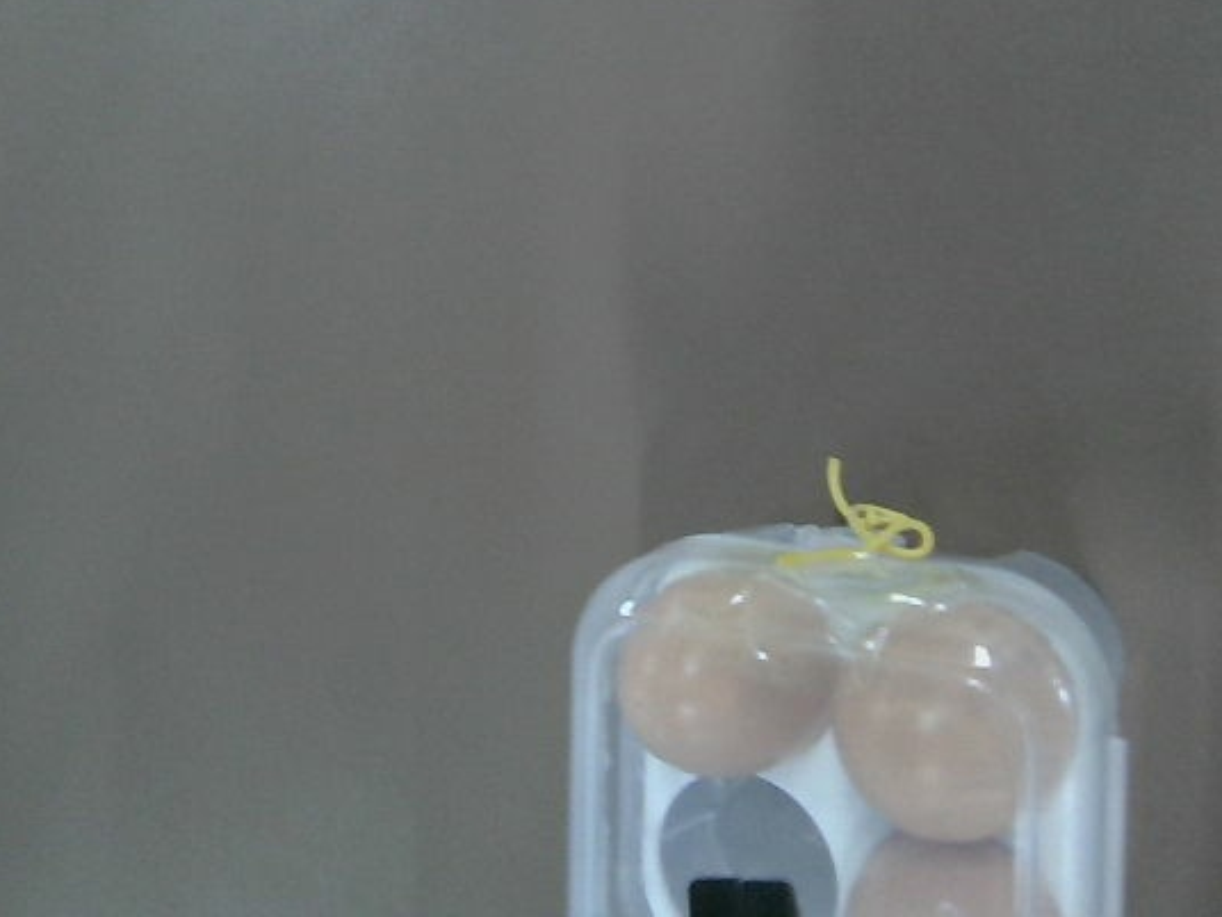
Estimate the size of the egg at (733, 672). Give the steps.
True span ~ 4.4 cm
Edges: (616, 672), (835, 672)
Span in the image = 835 - 616 = 219 px
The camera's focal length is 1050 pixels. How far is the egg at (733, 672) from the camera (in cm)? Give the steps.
Depth = focal length * true span / span in the image = 1050 * 4.4 / 219 = 21.1 cm
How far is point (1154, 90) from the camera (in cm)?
21.8
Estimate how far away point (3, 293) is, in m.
0.446
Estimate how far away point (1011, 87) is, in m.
0.233
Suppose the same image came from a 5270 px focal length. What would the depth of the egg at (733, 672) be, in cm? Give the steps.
Depth = focal length * true span / span in the image = 5270 * 4.4 / 219 = 105.9 cm
